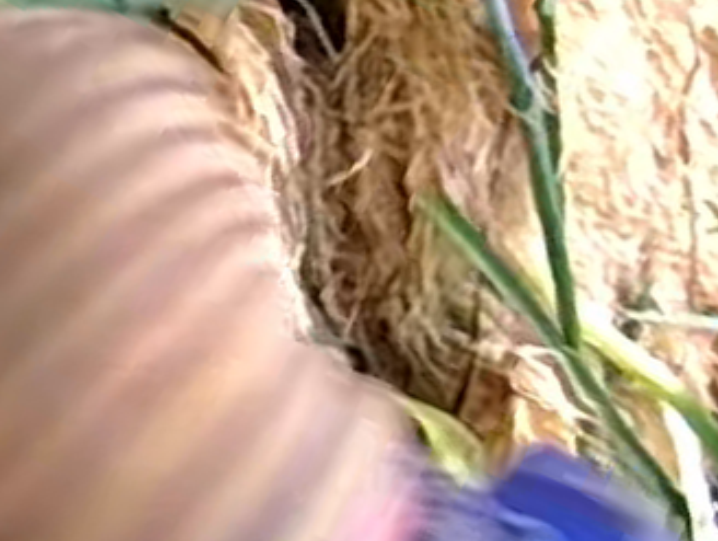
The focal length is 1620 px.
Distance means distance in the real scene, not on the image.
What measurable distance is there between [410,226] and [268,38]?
10.8 centimetres

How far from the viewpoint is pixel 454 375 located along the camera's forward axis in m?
0.78

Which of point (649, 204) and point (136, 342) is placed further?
point (649, 204)

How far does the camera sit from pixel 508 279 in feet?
2.55

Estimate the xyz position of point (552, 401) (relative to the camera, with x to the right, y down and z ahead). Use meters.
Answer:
(0.092, 0.063, 0.769)

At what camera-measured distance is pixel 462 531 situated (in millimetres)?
267

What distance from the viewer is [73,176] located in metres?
0.23

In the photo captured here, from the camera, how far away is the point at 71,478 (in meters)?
0.23

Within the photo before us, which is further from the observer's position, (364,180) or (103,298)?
(364,180)

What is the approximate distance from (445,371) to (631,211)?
0.13 metres

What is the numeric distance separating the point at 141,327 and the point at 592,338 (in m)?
0.59

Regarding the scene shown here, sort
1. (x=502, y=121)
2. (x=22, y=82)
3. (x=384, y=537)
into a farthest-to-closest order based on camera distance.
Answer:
(x=502, y=121)
(x=384, y=537)
(x=22, y=82)

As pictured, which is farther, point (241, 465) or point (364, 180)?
point (364, 180)

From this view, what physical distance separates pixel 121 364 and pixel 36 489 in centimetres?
2.0

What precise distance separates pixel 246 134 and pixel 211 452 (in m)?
0.49

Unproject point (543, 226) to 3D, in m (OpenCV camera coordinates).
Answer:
(0.087, -0.021, 0.756)

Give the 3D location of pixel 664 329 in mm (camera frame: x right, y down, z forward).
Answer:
(161, 32, 846)

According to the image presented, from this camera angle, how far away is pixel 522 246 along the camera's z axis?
0.77 metres

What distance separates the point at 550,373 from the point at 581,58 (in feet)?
0.50

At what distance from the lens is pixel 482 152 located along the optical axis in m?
0.73

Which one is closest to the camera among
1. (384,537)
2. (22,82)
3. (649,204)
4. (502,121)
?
(22,82)

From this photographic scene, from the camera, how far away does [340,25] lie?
2.458 ft

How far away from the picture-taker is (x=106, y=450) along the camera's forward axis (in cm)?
23.0
